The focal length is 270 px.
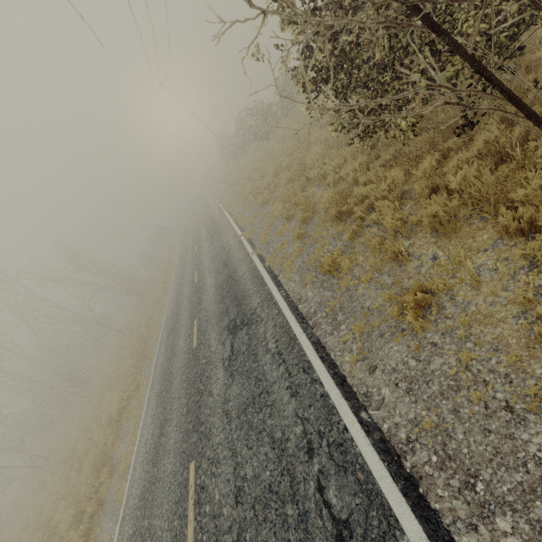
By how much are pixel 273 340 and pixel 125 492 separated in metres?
6.73

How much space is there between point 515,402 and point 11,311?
31534 mm

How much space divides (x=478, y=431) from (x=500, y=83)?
3539 mm

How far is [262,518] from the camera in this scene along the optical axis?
3828 millimetres

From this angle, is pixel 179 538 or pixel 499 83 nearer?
pixel 499 83

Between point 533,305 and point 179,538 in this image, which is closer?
point 533,305

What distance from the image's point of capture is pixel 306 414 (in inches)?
169

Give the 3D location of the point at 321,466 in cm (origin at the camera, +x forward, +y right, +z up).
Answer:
(363, 67, -261)

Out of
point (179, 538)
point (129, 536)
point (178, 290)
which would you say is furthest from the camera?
point (178, 290)

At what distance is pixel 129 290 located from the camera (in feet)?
92.6

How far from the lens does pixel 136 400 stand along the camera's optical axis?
12.5 m

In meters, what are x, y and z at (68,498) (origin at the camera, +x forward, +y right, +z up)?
(10.78, -8.07, -9.05)

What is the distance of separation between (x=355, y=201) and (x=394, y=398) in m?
4.56

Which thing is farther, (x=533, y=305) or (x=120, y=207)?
(x=120, y=207)

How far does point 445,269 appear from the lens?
3.89 m

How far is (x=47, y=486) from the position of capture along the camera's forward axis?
17.0 m

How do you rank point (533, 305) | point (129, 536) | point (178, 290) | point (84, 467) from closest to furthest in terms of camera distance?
point (533, 305) < point (129, 536) < point (84, 467) < point (178, 290)

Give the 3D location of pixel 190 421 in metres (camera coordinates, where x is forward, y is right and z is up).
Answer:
(6.90, -2.06, -3.83)

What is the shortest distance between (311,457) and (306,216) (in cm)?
641

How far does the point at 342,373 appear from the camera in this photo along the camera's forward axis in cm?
437

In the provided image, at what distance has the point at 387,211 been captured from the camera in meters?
5.16

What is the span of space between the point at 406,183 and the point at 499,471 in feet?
17.2

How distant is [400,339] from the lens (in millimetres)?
3936
